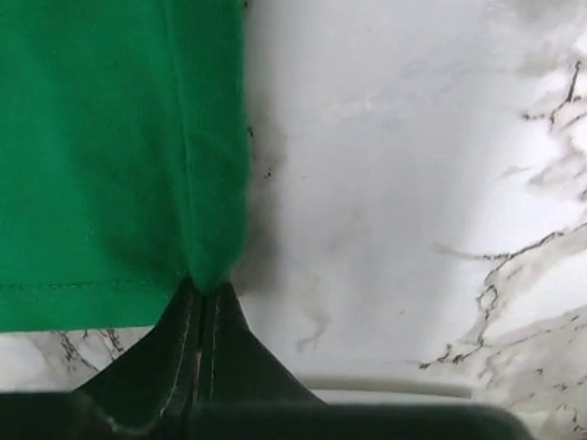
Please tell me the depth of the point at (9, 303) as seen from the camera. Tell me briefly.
The depth at the point at (9, 303) is 14.8 cm.
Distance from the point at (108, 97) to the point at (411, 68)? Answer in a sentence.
The segment joining the point at (411, 68) and the point at (108, 97) has a length of 5.5 cm.
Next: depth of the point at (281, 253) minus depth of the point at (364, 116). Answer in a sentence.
With the point at (364, 116) set to zero depth, the point at (281, 253) sits at 2.9 cm.
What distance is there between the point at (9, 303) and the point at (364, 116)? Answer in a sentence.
The distance separating the point at (9, 303) and the point at (364, 116) is roughly 10.6 cm.
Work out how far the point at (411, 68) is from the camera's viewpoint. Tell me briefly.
The point at (411, 68) sits 10.2 cm from the camera.
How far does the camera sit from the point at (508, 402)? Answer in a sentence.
The estimated depth of the point at (508, 402) from the camera is 19.7 cm.
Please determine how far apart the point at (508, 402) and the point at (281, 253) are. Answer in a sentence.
The point at (508, 402) and the point at (281, 253) sit about 10.7 cm from each other.
